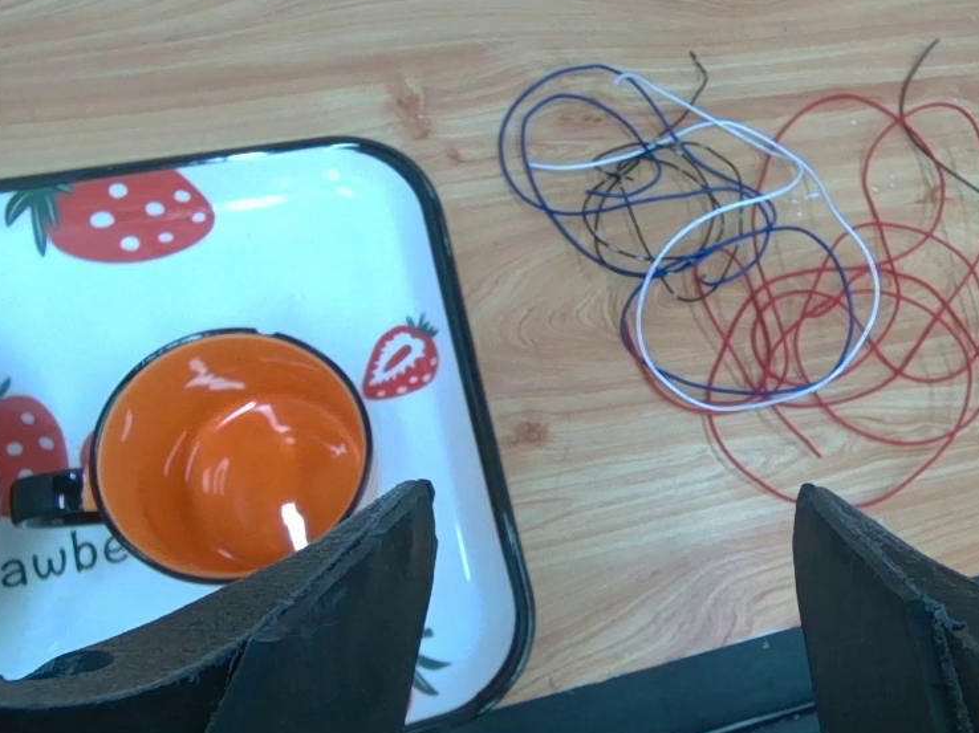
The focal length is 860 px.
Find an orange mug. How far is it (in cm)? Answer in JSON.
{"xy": [226, 473], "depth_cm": 35.5}
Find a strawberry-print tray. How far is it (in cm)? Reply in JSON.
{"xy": [19, 284], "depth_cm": 36.5}
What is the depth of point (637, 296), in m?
0.42
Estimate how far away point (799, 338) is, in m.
0.44
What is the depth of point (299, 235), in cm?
39.3
